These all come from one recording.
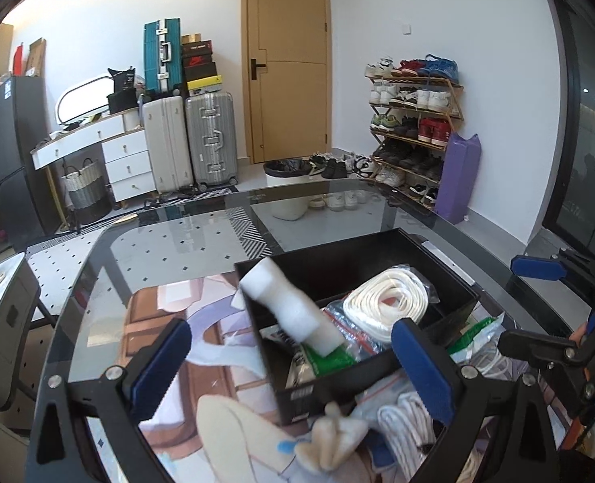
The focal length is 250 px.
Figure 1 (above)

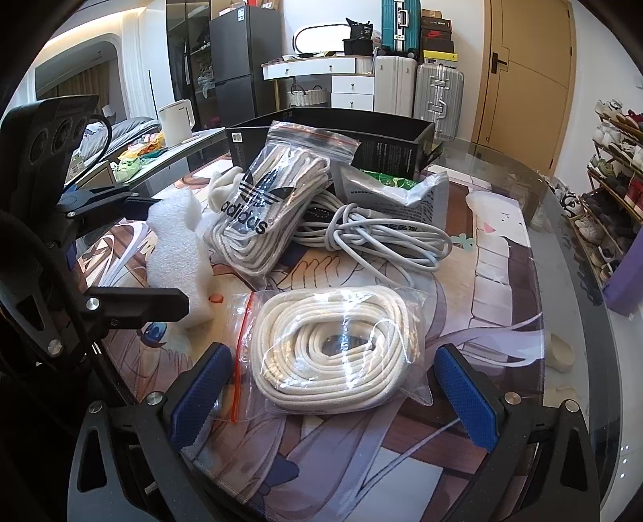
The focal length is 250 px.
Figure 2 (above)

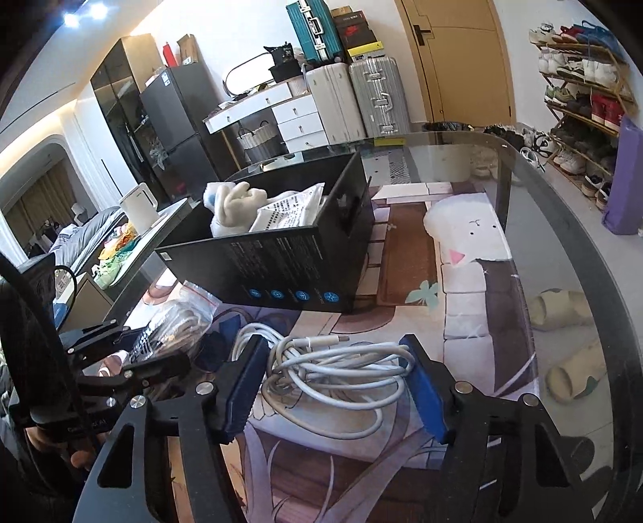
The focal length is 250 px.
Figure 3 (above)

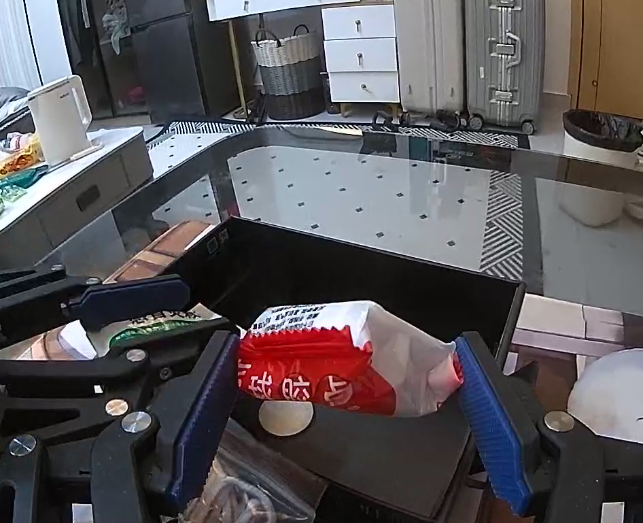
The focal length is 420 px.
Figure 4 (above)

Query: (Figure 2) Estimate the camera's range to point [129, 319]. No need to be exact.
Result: 78 mm
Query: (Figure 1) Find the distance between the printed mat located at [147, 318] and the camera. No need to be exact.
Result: 229 mm
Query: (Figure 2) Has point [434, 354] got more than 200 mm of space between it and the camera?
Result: no
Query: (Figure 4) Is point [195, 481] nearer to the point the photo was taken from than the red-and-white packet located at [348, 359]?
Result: yes
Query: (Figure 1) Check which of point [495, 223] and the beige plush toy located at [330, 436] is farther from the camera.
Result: point [495, 223]
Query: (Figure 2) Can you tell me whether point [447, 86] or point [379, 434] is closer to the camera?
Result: point [379, 434]
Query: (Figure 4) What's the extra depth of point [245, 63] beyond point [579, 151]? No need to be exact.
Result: 1278 mm
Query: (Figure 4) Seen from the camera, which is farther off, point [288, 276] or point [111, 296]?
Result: point [288, 276]
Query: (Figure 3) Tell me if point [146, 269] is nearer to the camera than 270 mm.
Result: no
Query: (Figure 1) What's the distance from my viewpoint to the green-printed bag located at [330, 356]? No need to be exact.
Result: 185 mm
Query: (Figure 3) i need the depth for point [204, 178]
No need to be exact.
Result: 2055 mm
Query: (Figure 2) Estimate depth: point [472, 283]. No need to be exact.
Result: 153 mm
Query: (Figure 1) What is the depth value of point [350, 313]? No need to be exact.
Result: 203 mm
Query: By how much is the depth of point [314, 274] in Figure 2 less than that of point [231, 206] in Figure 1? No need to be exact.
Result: 336 mm
